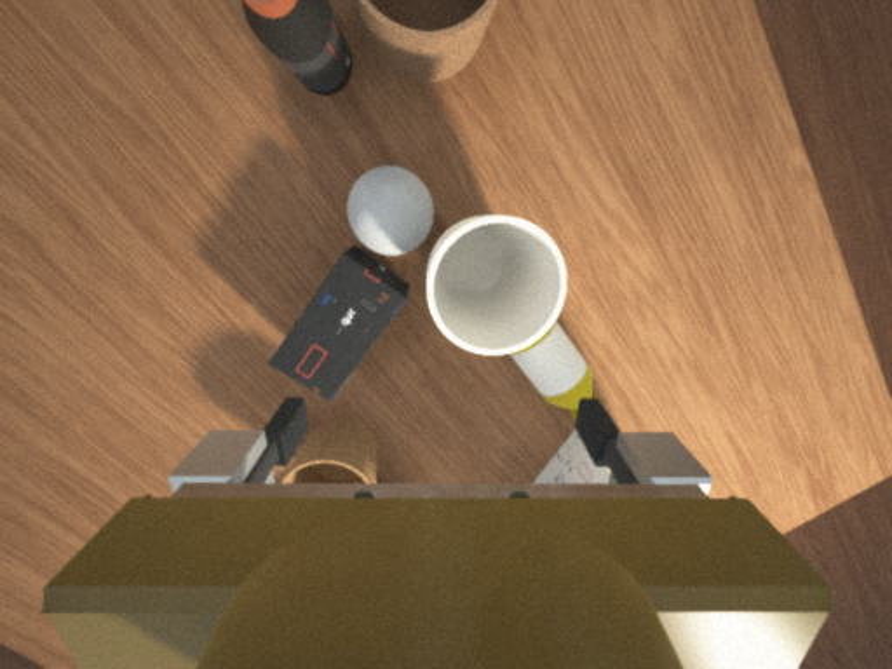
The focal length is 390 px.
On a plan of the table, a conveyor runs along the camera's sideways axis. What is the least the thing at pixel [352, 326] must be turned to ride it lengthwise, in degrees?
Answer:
52°
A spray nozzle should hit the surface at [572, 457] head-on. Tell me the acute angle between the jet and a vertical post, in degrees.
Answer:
90°
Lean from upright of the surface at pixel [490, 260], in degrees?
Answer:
90°
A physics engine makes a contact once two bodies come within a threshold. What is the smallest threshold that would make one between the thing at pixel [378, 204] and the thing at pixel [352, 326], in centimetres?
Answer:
1.1 centimeters
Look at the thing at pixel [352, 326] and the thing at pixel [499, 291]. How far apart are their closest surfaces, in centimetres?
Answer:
1.9 centimeters
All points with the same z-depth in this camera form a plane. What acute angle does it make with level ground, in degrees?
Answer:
19°
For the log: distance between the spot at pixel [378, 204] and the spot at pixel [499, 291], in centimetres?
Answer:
13.1 centimeters
